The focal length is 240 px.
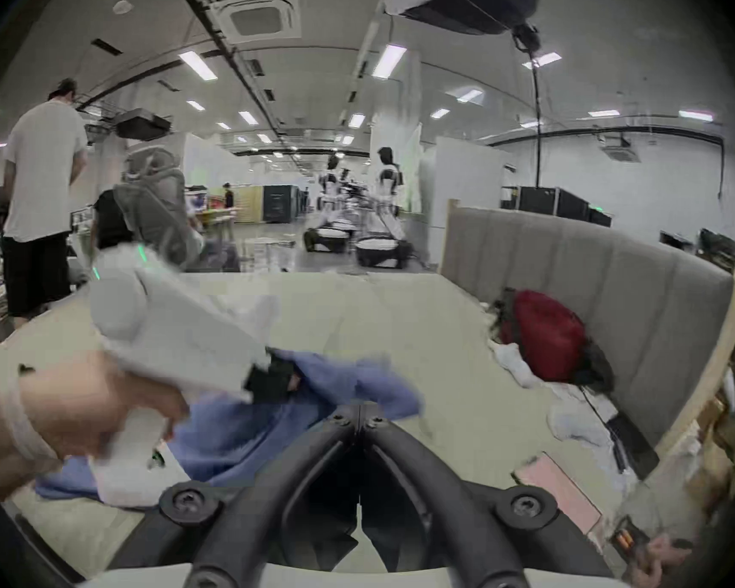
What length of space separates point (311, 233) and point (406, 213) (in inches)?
57.65

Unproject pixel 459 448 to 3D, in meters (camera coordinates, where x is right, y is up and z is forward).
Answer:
(0.136, -0.227, 0.295)

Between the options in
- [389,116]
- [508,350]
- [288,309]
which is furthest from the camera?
[389,116]

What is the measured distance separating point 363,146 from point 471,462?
847.4 centimetres

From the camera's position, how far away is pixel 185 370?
0.118 metres

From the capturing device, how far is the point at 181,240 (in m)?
1.064

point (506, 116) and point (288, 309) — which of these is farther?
point (506, 116)

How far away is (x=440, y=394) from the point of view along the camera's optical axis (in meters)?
0.408

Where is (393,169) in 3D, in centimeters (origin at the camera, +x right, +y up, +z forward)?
(30.9, 148.7, 265.3)

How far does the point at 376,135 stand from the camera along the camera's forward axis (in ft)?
16.783

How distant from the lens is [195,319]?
125mm

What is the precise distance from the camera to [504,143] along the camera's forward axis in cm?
628.4

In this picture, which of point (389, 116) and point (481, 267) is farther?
point (389, 116)

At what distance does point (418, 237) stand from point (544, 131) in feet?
19.330

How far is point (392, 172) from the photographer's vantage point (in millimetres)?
2640

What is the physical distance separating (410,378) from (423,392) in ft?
0.141

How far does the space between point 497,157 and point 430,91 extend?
469.2 centimetres

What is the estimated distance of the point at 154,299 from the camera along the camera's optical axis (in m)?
0.101

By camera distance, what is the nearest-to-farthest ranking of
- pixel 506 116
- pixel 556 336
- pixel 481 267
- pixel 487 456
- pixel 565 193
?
pixel 487 456
pixel 556 336
pixel 481 267
pixel 565 193
pixel 506 116

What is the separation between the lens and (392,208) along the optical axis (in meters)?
2.959

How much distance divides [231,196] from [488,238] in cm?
764.6

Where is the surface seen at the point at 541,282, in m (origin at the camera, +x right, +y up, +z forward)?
(0.479, 0.031, 0.563)

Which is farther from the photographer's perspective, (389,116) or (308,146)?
(308,146)
